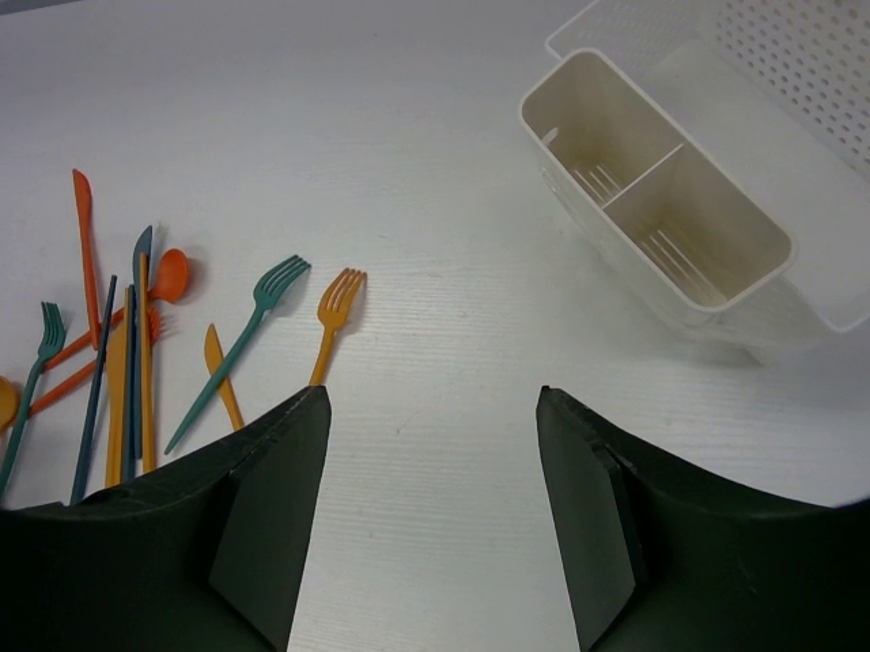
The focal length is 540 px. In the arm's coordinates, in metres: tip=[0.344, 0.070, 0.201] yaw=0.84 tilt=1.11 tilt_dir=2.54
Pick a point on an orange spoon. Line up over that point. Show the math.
Orange spoon: at (173, 270)
Going straight down, the gripper lands at: (517, 430)
Error right in the image ≈ -0.262 m
Error up in the image ≈ 0.126 m
Image right, in the arm's axes = (cos(yaw), sin(yaw)) = (cos(0.84), sin(0.84)) = (0.667, 0.745)
Image up, in the arm's axes = (-sin(yaw), cos(yaw)) = (-0.745, 0.667)
Move = error right × image right + error up × image up = -0.262 × (0.667, 0.745) + 0.126 × (-0.745, 0.667) = (-0.269, -0.111) m
Goal = tip + move = (0.344, 0.070) + (-0.269, -0.111) = (0.075, -0.041) m
Distance to move = √((-0.269)² + (-0.111)²) = 0.291 m
Lined up before moving (within 0.02 m)? 0.291 ≥ 0.02, so no
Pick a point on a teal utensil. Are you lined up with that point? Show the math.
Teal utensil: at (286, 272)
Going straight down, the gripper lands at: (517, 430)
Error right in the image ≈ -0.167 m
Error up in the image ≈ 0.119 m
Image right, in the arm's axes = (cos(yaw), sin(yaw)) = (cos(0.84), sin(0.84)) = (0.667, 0.745)
Image up, in the arm's axes = (-sin(yaw), cos(yaw)) = (-0.745, 0.667)
Move = error right × image right + error up × image up = -0.167 × (0.667, 0.745) + 0.119 × (-0.745, 0.667) = (-0.200, -0.045) m
Goal = tip + move = (0.344, 0.070) + (-0.200, -0.045) = (0.144, 0.025) m
Distance to move = √((-0.200)² + (-0.045)²) = 0.205 m
Lined up (within 0.02 m)? 0.205 ≥ 0.02, so no
